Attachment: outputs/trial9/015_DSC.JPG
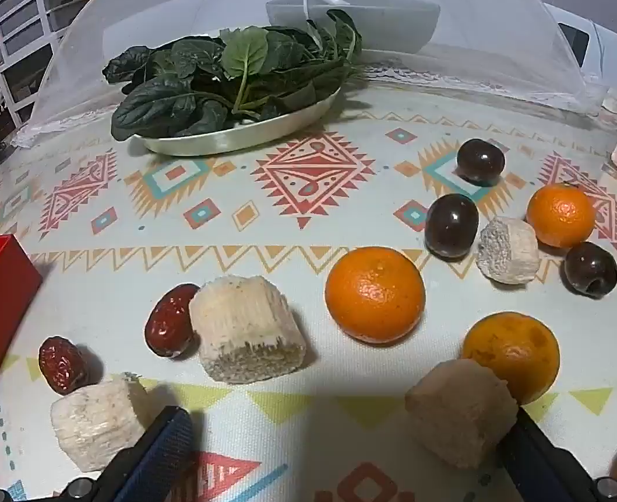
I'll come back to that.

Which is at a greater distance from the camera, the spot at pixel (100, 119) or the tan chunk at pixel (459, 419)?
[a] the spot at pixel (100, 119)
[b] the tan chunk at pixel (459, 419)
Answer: [a]
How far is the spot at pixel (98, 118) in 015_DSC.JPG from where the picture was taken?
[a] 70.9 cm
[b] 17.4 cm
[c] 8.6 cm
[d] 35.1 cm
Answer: [d]
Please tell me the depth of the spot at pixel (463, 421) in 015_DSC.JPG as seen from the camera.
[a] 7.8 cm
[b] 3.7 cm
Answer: [a]
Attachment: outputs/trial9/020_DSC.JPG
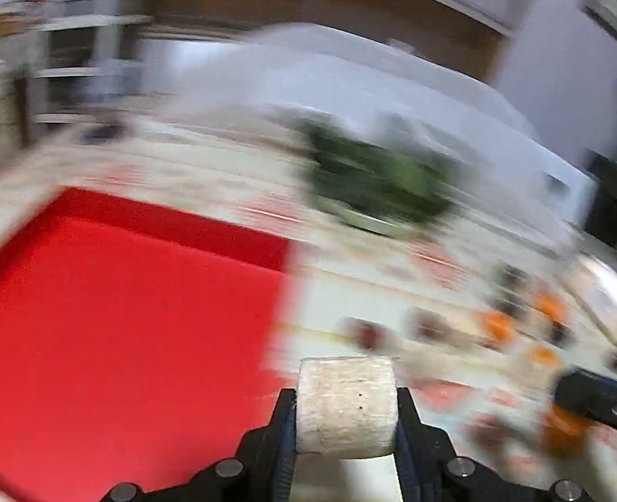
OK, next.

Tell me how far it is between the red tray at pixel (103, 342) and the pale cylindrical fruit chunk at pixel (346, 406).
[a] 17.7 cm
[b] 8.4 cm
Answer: [a]
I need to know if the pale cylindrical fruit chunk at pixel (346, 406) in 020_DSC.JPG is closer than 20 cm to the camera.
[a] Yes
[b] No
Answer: [a]
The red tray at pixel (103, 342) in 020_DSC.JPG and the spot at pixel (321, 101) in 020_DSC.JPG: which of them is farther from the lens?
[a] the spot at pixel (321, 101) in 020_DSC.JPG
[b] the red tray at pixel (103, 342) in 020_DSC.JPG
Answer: [a]
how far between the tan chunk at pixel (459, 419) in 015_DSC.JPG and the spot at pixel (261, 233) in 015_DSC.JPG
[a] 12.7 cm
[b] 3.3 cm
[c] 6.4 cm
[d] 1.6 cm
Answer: [a]
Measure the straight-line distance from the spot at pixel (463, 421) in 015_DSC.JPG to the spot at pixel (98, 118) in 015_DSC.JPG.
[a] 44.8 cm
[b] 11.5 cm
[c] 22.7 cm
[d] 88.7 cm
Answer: [a]
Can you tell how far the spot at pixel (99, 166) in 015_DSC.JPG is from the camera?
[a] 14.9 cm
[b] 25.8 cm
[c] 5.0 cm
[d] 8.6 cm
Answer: [b]
